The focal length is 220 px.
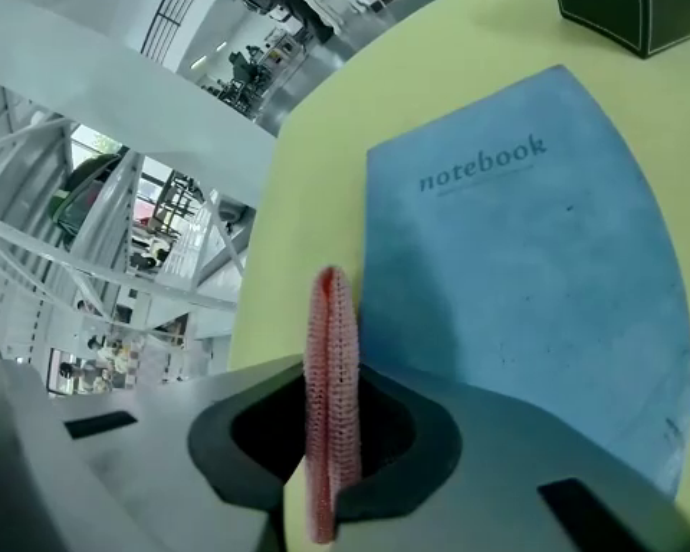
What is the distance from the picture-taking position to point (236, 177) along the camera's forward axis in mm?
695

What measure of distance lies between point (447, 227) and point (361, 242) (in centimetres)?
6.2

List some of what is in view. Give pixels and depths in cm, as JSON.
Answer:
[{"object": "pink cloth", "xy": [329, 362], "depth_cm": 8.5}]

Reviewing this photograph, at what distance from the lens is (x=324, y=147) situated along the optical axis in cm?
21.8

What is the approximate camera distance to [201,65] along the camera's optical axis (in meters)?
2.97

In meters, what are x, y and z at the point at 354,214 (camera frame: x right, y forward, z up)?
(0.007, 0.162, 0.046)

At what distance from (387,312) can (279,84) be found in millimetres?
3499

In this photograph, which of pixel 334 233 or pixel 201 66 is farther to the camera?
pixel 201 66

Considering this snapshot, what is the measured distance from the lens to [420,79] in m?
0.15

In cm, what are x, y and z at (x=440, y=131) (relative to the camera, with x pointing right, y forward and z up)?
(6.2, 11.5, 8.9)

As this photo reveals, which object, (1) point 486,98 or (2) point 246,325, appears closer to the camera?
(1) point 486,98

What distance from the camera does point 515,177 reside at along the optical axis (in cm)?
8.3

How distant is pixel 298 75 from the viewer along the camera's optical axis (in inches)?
71.68

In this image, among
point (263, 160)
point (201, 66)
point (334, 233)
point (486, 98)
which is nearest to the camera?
point (486, 98)

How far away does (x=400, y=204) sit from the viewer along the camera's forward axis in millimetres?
124

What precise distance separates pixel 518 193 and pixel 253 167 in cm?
82.4

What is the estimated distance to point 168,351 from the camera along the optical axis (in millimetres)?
1649

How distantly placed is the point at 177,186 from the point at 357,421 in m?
4.31
